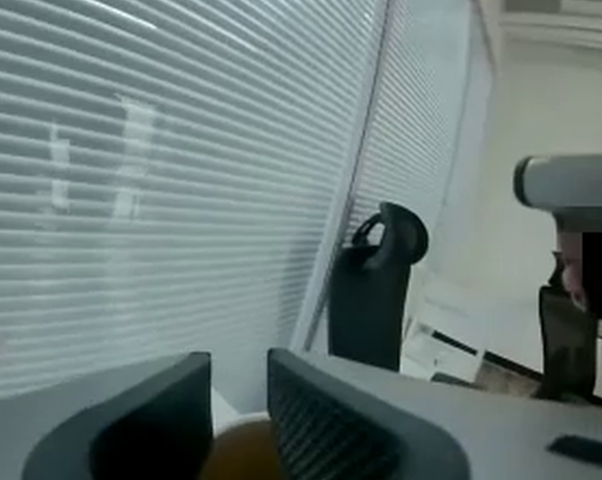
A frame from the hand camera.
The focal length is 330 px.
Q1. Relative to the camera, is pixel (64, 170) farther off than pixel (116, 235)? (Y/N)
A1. N

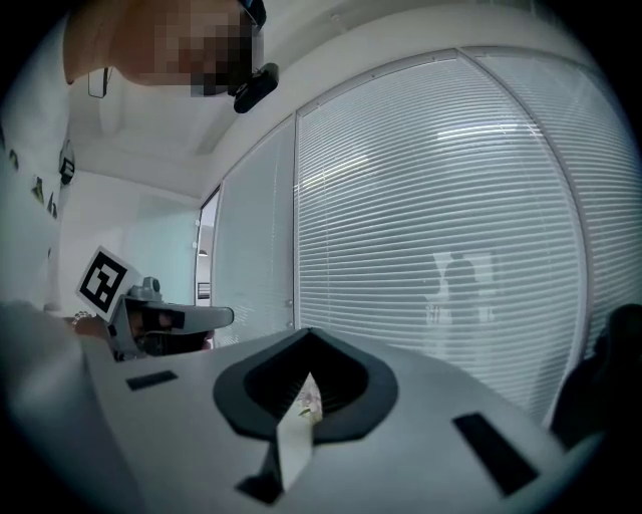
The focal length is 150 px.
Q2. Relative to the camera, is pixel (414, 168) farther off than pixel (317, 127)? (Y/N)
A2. N

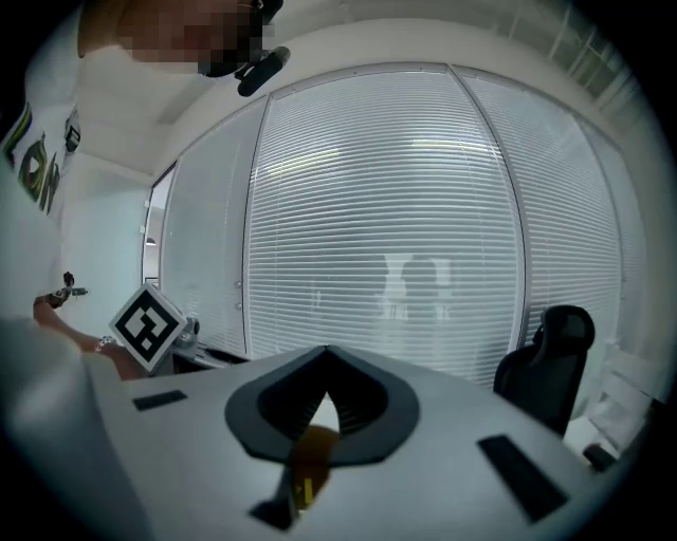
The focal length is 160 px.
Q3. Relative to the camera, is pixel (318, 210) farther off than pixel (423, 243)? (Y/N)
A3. Y

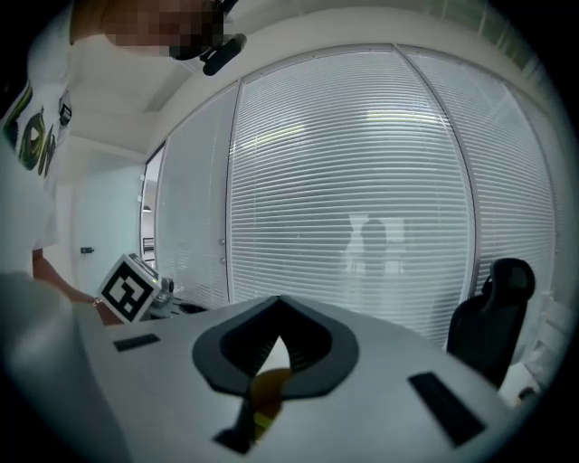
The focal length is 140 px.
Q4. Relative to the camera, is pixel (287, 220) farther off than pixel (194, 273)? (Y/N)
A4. N

